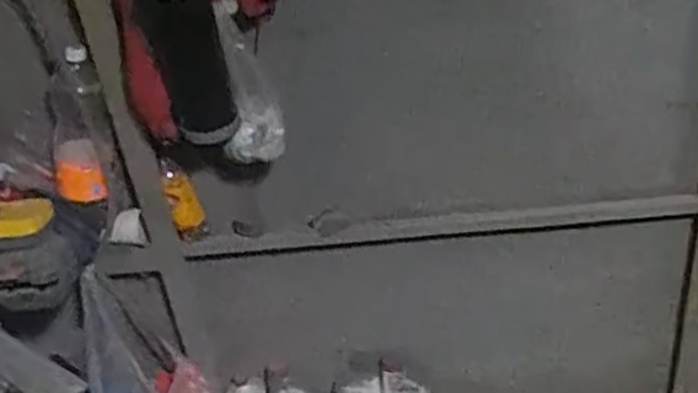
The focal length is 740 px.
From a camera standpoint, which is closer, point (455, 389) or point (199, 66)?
point (199, 66)

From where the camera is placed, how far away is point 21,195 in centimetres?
120.1

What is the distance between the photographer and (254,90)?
42.00 inches

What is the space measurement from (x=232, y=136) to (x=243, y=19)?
0.178 metres

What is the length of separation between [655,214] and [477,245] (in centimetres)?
31.3

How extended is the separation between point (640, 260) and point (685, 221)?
0.111m

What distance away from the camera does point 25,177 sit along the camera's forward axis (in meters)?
1.191

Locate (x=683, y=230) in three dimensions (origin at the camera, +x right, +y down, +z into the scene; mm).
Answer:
(594, 60, 1298)

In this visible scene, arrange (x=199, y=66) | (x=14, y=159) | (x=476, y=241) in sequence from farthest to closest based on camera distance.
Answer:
(x=476, y=241) → (x=14, y=159) → (x=199, y=66)

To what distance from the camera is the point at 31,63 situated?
111.0 centimetres

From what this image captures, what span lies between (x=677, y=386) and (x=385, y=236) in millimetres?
701

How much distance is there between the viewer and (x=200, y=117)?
41.37 inches

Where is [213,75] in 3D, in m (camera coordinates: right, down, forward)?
(-0.187, -0.167, 1.013)

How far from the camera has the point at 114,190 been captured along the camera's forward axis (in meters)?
1.210

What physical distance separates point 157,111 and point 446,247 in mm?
563

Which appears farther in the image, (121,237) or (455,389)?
(455,389)

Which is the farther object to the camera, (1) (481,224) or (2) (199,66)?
(1) (481,224)

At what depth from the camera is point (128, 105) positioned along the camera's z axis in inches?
43.56

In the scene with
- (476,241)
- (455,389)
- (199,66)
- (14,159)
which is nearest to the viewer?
(199,66)

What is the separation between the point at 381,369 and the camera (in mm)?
1437

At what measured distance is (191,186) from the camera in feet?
3.964

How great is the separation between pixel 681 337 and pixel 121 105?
1.122 m

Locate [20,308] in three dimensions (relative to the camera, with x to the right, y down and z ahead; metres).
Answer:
(-0.483, 0.165, 1.087)
